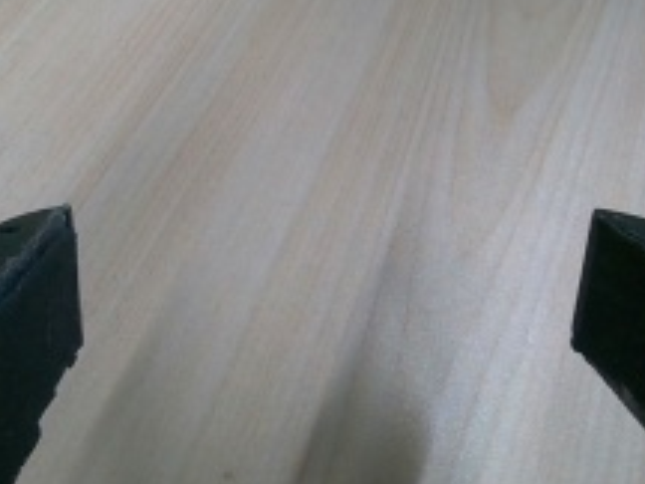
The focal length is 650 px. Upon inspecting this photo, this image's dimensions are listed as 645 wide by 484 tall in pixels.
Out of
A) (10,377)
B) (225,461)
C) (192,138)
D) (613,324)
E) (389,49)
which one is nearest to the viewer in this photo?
(10,377)

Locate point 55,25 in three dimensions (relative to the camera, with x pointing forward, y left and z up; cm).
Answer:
(14.8, 6.5, 5.2)

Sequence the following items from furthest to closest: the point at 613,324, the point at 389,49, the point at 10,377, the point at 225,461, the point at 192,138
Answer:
the point at 389,49 → the point at 192,138 → the point at 225,461 → the point at 613,324 → the point at 10,377

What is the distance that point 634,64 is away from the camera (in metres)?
0.189

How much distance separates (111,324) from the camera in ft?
0.406

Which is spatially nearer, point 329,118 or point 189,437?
point 189,437

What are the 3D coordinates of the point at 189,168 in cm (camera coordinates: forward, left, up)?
(14.1, 3.0, 1.6)

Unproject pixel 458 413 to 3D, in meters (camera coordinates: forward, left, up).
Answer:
(0.134, -0.027, -0.034)

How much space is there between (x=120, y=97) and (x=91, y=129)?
0.44 inches

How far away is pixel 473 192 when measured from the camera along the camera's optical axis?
15.7 cm

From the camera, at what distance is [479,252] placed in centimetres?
15.0

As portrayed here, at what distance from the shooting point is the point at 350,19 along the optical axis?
0.171 meters

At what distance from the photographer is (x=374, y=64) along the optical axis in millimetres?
166

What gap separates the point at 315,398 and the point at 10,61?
101 mm

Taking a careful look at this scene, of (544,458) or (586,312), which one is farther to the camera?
(544,458)

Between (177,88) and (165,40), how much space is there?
1.5 centimetres

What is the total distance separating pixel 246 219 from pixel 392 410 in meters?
0.049

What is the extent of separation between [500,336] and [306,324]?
42mm

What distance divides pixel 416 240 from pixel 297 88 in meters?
0.047

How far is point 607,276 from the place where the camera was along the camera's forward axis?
9.3cm

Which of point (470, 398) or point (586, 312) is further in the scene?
point (470, 398)

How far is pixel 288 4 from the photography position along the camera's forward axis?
6.61 inches

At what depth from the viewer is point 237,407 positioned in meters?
0.123
